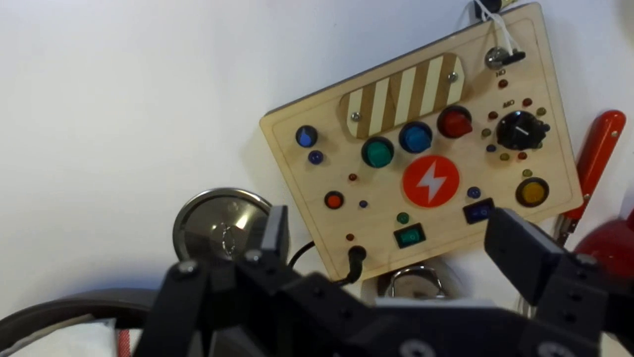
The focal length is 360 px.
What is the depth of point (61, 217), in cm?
31.8
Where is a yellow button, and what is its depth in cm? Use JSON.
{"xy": [532, 193], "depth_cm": 24.8}
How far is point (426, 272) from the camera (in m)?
0.283
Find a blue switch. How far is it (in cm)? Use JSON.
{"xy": [478, 211], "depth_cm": 25.4}
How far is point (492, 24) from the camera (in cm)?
22.1
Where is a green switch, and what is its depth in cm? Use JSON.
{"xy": [409, 236], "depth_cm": 26.3}
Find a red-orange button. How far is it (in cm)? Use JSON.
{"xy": [334, 201], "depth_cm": 25.9}
